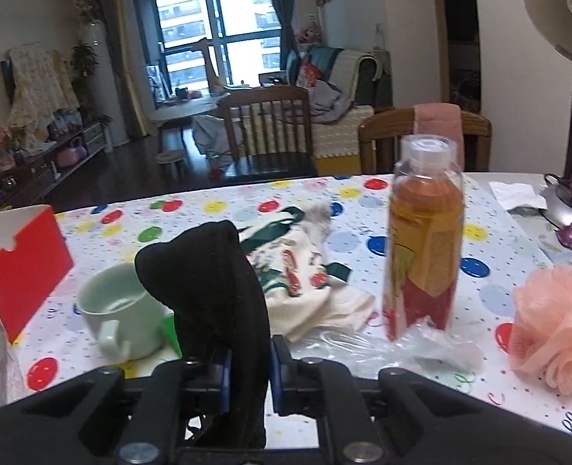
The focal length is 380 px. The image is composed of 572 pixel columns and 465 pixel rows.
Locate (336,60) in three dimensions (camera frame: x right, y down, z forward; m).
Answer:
(0.370, -1.215, 2.489)

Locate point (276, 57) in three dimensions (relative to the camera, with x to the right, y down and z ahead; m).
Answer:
(-0.090, -2.351, 4.740)

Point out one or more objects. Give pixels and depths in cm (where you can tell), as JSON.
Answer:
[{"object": "Christmas-print cloth", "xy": [301, 274], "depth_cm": 38.2}, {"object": "pink bath pouf", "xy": [566, 330], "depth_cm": 22.5}, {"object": "pale green mug", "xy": [118, 310]}, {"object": "black face mask", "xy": [209, 285], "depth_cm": 11.5}, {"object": "orange drink bottle", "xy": [426, 254], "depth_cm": 28.6}]

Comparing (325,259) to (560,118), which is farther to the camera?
(560,118)

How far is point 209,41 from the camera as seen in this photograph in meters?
4.445

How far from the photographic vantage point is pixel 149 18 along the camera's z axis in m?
4.346

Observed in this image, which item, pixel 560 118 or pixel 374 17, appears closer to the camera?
pixel 560 118

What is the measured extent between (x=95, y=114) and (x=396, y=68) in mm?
3777

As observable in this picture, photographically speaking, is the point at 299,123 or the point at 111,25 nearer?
the point at 299,123

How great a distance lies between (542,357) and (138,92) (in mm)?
5278

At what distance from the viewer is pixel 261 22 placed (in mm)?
4524

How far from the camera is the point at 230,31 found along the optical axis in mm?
4589

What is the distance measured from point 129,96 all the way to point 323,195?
15.371ft

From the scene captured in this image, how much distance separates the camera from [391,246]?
30.8 centimetres

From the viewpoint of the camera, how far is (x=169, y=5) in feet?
14.143

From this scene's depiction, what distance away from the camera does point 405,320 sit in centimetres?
32.0

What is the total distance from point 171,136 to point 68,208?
158.5 centimetres

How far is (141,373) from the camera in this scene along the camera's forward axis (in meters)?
0.335
